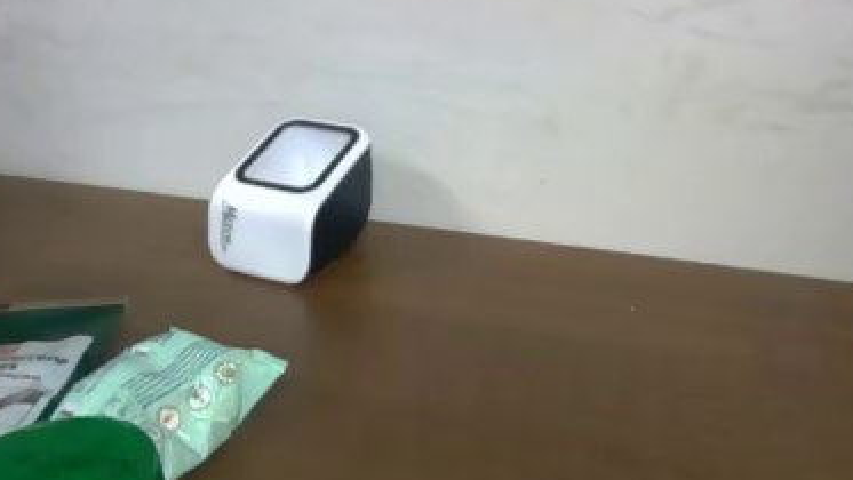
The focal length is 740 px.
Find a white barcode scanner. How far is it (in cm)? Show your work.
Position in the image: (293, 197)
Opposite edges: (218, 188), (367, 211)
Apparent size = √((367 − 218)² + (211 − 188)²) = 151 px
Physical size ≈ 11.7 cm
Depth = focal length × physical size / apparent size = 740 × 11.7 / 151 = 57.3 cm
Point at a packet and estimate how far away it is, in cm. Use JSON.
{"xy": [181, 387], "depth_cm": 35.2}
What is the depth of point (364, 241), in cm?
62.2
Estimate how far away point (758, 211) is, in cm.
57.7
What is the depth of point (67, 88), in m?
0.675
